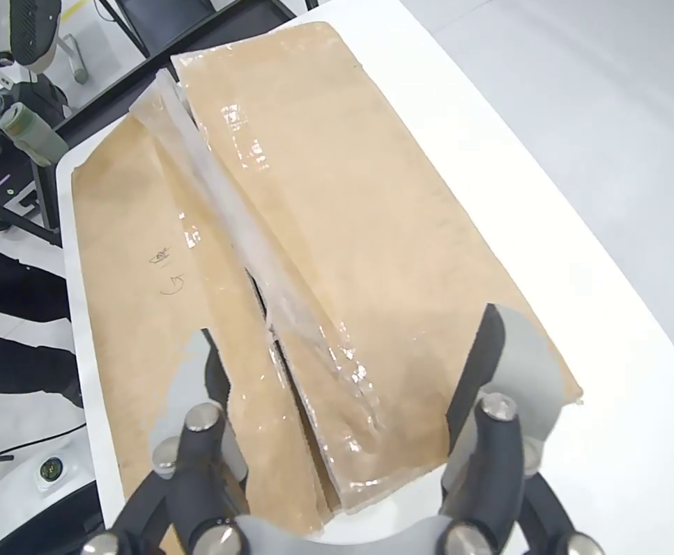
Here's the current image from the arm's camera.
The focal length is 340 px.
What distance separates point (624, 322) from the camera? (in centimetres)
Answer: 27.7
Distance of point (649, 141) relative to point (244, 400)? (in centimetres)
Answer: 142.7
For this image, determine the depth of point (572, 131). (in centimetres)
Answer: 106.4
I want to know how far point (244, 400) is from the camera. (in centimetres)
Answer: 17.9
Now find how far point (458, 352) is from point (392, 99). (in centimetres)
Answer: 38.3
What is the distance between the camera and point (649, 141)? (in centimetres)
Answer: 98.9
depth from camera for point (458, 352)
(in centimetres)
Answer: 15.4
